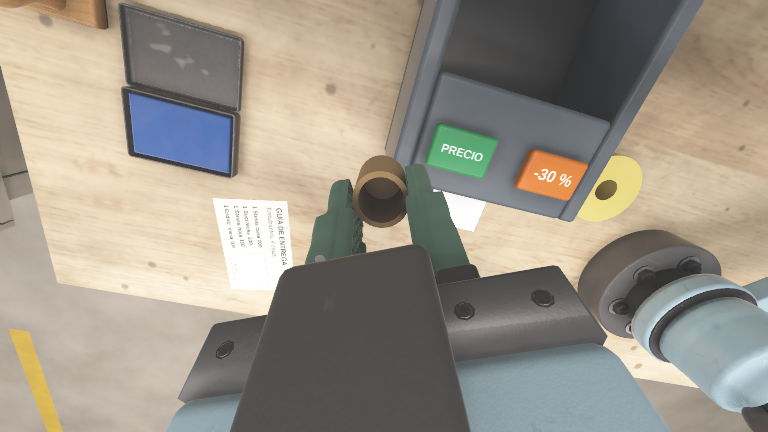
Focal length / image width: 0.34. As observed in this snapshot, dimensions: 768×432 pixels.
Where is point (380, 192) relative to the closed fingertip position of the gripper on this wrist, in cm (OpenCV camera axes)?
(-0.1, -0.2, 2.0)

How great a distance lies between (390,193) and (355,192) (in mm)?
41

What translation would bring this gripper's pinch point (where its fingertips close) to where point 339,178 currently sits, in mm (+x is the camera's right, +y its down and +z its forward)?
(-53, -33, 186)

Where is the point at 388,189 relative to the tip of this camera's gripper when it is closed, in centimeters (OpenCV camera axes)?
(0.4, -0.4, 1.9)

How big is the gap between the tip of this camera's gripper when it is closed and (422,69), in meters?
0.100

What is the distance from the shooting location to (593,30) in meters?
0.257

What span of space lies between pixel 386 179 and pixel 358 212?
38mm

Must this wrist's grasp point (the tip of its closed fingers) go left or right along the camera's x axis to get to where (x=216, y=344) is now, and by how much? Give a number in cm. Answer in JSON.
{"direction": "left", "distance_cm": 4.3}

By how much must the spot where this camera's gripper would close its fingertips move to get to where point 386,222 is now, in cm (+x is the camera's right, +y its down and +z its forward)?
(0.2, 1.6, -1.0)

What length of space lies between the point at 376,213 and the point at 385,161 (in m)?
0.029

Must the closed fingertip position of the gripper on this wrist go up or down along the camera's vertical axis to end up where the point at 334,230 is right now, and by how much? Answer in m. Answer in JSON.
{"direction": "down", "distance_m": 0.019}

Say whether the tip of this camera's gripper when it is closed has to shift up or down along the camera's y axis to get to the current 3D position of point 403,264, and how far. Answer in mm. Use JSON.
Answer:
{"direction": "down", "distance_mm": 22}

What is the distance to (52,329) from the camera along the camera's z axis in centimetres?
158.3

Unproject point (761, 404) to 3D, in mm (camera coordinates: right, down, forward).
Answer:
(338, 169, 253)

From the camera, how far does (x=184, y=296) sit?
0.410 meters

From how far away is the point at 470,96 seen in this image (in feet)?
0.665

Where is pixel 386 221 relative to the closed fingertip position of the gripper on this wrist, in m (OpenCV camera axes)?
(0.002, 0.016, -0.009)

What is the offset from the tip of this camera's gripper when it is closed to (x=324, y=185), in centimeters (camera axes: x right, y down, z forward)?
(-7.2, -2.5, 18.9)

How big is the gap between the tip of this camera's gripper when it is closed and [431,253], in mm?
69

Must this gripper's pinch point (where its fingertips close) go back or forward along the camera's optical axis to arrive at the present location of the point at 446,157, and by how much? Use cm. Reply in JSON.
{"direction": "forward", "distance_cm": 5.2}
